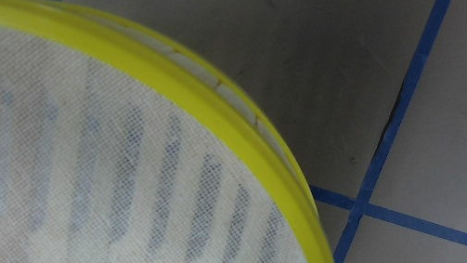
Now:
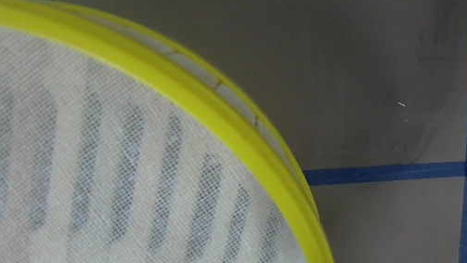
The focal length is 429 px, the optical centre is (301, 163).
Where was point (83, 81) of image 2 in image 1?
moved
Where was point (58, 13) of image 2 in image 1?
moved
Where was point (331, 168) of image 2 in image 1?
out of view
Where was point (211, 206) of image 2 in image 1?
moved
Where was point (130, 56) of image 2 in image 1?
moved
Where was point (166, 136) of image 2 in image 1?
moved
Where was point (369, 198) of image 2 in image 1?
out of view
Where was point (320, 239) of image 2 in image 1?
moved
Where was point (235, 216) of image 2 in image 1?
moved
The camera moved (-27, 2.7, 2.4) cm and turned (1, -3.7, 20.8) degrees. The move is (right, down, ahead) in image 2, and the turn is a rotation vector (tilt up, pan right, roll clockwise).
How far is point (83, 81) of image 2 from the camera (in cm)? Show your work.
Same point in image 1: it moved, so can't triangulate
Depth ≈ 13.9 cm
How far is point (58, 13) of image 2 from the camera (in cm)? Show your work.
Same point in image 1: it moved, so can't triangulate
Depth ≈ 10.8 cm
